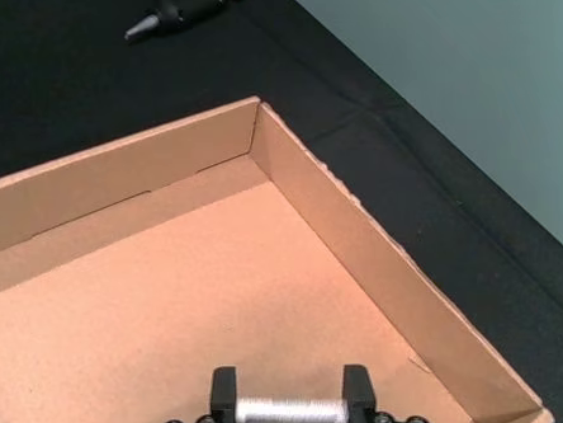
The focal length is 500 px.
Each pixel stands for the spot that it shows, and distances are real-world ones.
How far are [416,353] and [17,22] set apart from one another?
331 mm

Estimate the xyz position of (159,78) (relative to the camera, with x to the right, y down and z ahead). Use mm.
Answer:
(-82, -89, 330)

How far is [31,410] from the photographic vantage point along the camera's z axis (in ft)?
0.624

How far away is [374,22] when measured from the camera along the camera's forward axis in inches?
28.81

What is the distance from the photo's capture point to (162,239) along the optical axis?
252 mm

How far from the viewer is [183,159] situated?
267 mm

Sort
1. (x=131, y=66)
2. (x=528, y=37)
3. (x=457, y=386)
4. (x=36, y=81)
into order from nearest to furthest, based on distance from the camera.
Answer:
1. (x=457, y=386)
2. (x=36, y=81)
3. (x=131, y=66)
4. (x=528, y=37)

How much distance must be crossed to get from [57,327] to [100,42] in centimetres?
21.2

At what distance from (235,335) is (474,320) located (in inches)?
5.02

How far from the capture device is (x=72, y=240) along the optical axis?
23.9 cm

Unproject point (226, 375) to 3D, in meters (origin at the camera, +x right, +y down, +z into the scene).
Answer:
(-0.017, 0.051, 0.153)

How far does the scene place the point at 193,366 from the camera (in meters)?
0.216

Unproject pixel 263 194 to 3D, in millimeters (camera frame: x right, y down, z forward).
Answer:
(-11, -9, 285)

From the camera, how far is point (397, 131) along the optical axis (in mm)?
343

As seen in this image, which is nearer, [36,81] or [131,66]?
[36,81]

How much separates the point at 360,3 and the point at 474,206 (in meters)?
0.524

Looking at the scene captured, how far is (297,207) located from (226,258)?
5.3 cm

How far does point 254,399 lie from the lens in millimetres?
214

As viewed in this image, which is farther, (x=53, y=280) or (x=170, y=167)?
(x=170, y=167)

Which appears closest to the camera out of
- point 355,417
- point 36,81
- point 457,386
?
point 355,417

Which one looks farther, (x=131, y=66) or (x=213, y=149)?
(x=131, y=66)

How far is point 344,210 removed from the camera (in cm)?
25.0

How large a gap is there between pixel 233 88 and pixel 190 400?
209mm
